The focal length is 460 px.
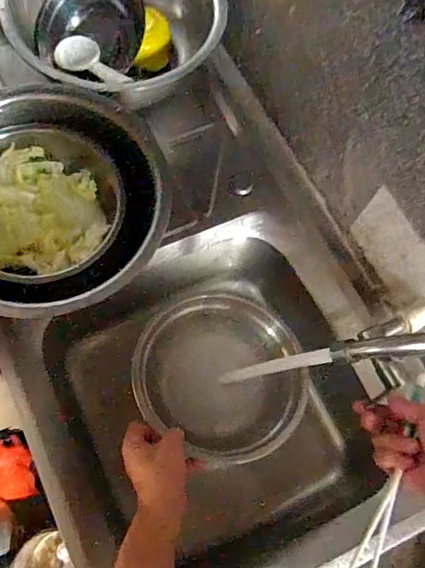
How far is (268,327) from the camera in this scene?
0.66 meters

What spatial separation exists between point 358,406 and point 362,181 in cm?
30.0

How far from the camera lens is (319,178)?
0.75m

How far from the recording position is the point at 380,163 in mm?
620

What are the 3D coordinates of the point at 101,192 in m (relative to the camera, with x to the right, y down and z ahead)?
(-0.168, -0.136, 0.698)

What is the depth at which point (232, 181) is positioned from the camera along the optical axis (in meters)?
0.77

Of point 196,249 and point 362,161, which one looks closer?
point 362,161

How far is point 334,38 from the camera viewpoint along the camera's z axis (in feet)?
2.09

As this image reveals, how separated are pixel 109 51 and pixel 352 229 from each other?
497mm

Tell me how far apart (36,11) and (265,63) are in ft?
1.23

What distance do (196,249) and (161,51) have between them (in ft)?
1.17

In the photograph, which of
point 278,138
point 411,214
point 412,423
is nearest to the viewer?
point 412,423

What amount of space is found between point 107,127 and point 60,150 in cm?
8.5

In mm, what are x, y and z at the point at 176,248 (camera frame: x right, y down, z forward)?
(-58, -53, 723)

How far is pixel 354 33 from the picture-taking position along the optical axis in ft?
1.98

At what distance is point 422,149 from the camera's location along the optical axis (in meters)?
0.56

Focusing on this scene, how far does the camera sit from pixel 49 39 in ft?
2.60

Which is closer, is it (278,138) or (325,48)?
(325,48)

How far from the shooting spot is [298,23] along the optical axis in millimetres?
690

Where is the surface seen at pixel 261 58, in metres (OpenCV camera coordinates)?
(0.074, -0.355, 0.793)

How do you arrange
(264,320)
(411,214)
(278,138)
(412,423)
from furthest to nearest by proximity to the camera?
(278,138), (264,320), (411,214), (412,423)

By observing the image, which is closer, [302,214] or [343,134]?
[343,134]

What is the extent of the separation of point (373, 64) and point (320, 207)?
0.22m
